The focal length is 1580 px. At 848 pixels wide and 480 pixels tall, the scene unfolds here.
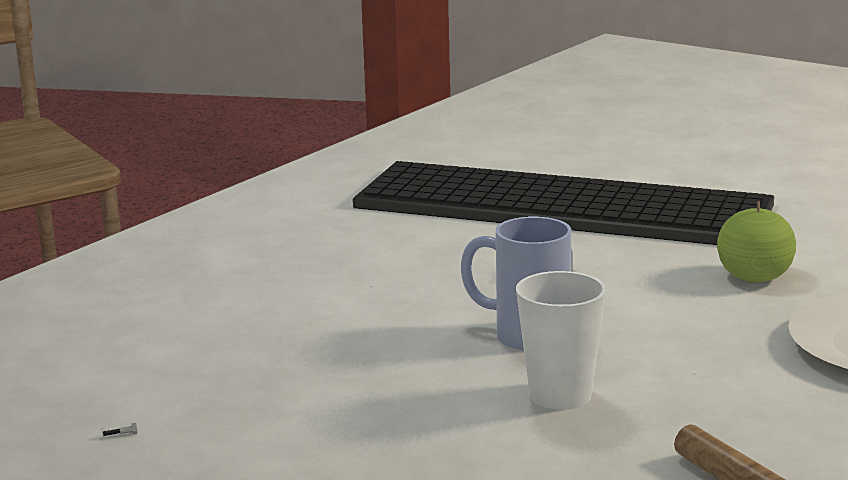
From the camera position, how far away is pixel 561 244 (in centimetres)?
135.0

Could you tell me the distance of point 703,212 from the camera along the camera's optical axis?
1.637m

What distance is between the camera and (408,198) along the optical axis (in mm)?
1708

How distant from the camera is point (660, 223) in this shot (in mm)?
1617

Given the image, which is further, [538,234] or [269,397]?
[538,234]

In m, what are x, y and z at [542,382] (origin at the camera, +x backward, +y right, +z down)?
(-1.267, 0.095, 0.114)

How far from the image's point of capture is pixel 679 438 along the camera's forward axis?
1183 mm

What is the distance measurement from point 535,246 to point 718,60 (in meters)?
1.009

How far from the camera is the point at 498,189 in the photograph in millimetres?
1720

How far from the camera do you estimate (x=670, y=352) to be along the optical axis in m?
1.366

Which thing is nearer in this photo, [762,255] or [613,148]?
[762,255]

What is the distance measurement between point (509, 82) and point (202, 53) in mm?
2693

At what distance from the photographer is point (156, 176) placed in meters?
4.078

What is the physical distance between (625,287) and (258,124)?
3075 millimetres

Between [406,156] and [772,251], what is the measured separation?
0.557 meters

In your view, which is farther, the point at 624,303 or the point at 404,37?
the point at 404,37

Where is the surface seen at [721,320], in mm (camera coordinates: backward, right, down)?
(-1425, 268, 72)
